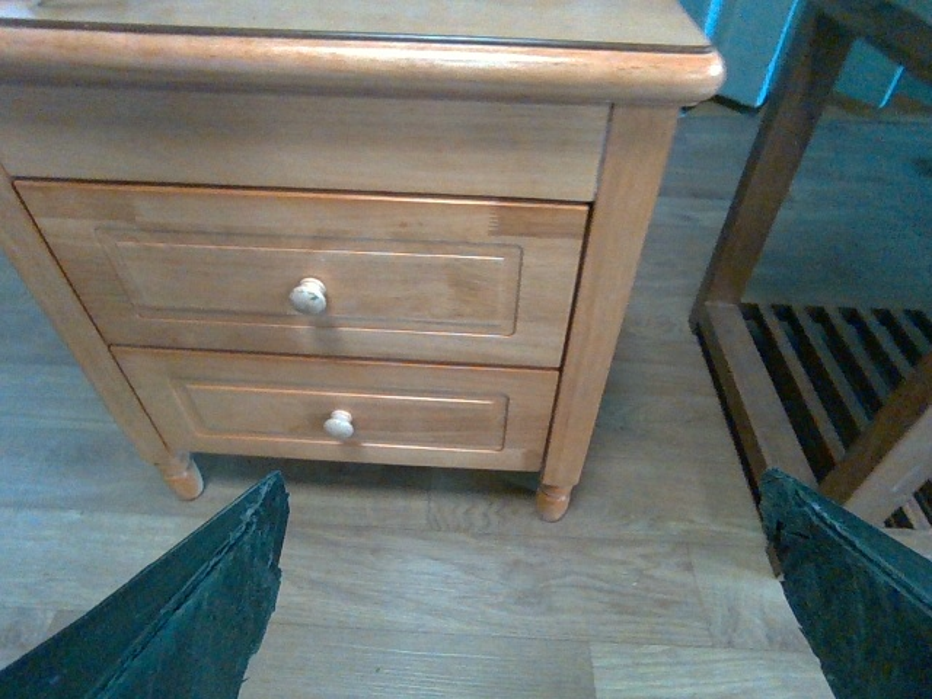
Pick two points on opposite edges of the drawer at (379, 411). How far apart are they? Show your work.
True size ≈ 36.4 cm
Edge pixels: (142, 399), (547, 421)
Apparent size = √((547 - 142)² + (421 - 399)²) = 406 px
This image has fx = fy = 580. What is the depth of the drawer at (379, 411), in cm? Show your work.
Depth = focal length × true size / apparent size = 580 × 36.4 / 406 = 52.0 cm
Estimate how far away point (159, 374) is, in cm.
49.5
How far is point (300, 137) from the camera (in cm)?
33.4
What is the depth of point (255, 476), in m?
0.68
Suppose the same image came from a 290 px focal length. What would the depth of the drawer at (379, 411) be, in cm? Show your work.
Depth = focal length × true size / apparent size = 290 × 36.4 / 406 = 26.0 cm
